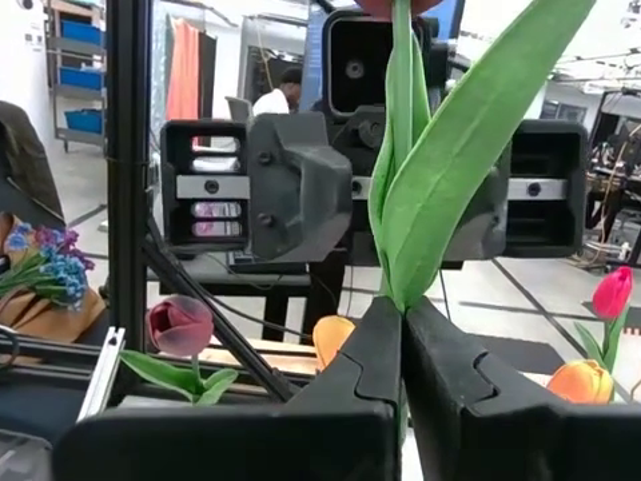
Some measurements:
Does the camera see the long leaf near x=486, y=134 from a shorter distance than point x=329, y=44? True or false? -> true
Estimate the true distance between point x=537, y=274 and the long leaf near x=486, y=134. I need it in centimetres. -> 429.4
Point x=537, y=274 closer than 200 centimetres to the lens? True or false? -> false
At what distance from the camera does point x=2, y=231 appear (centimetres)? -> 112.7
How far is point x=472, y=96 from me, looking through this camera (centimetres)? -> 9.0
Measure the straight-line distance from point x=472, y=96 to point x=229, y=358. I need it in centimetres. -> 66.8
